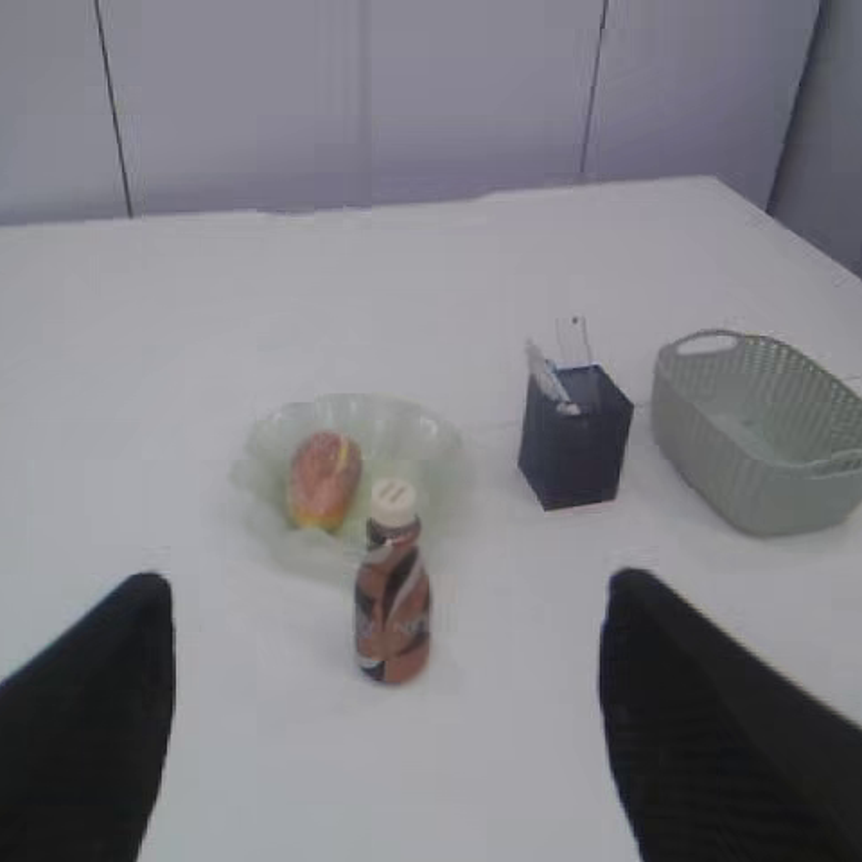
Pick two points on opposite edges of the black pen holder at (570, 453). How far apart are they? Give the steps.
Real size ≈ 12.8 cm
Edge pixels: (567, 506), (584, 369)
Apparent size = √((584 − 567)² + (506 − 369)²) = 138 px
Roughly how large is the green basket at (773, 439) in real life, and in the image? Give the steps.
Real size ≈ 22.8 cm
Edge pixels: (661, 349), (853, 508)
Apparent size = √((853 − 661)² + (508 − 349)²) = 249 px
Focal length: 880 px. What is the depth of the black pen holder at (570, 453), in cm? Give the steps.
Distance = focal length × real size / apparent size = 880 × 12.8 / 138 = 81.6 cm
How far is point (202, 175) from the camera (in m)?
1.378
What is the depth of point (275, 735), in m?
0.629
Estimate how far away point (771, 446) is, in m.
0.908
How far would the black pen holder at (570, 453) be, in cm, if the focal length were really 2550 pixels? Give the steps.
Distance = focal length × real size / apparent size = 2550 × 12.8 / 138 = 236.5 cm
